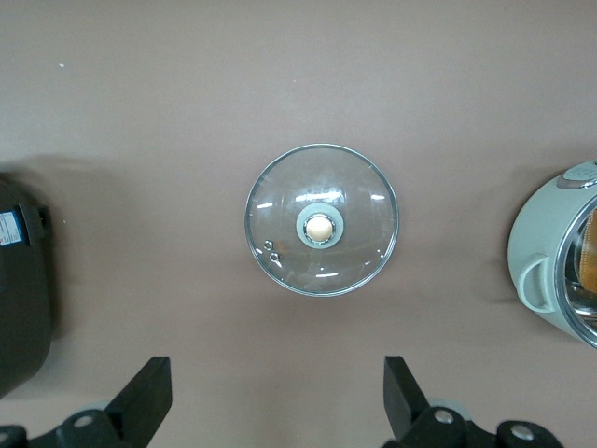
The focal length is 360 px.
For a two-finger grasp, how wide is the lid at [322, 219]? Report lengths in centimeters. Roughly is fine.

To fit around the lid at [322, 219], the fingers should spread 24 cm.

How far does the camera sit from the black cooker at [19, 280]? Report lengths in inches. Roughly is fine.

From the viewpoint of this photo, the black cooker at [19, 280] is 20 in away.

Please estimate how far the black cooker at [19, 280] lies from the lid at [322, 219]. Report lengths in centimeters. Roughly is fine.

Going straight from the black cooker at [19, 280] to the lid at [322, 219] covers 45 cm.

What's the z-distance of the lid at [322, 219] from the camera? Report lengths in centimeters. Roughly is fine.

The lid at [322, 219] sits 53 cm from the camera.

